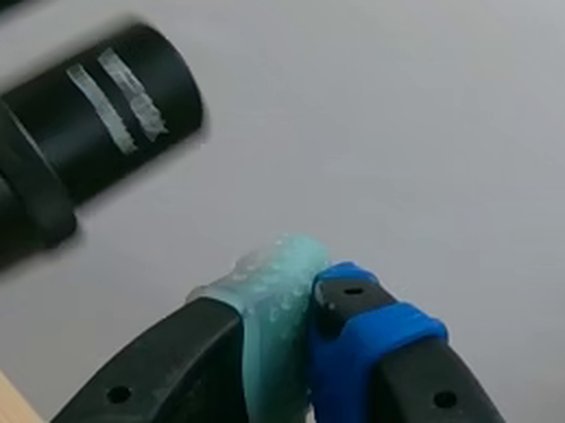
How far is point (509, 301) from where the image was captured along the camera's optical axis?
1202 millimetres

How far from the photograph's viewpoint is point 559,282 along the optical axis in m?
1.17

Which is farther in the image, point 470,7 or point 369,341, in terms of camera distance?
point 470,7

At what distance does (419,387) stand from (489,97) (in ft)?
3.29

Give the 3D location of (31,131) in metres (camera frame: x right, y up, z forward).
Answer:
(-0.043, 0.014, 0.156)

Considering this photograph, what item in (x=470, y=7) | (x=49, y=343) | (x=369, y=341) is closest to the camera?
(x=369, y=341)

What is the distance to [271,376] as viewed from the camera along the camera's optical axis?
0.368 feet

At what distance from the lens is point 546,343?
1.23m

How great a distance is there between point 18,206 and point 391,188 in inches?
39.27

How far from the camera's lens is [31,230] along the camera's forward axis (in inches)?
6.11

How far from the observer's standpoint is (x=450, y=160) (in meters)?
1.10

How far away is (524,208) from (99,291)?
60.4 cm

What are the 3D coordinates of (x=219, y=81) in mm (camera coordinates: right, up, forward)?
(-73, 155, 1062)

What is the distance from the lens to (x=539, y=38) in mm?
1003

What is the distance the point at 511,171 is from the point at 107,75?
992mm

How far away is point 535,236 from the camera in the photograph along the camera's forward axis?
1.14m

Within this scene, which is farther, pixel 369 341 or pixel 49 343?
pixel 49 343

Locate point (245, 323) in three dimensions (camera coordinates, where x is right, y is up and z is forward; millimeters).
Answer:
(-4, -14, 107)

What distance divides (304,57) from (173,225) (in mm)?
301

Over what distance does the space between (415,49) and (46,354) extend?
70.0 centimetres

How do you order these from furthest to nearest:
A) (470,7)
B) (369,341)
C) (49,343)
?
(49,343) → (470,7) → (369,341)

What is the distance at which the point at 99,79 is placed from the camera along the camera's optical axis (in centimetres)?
16.4
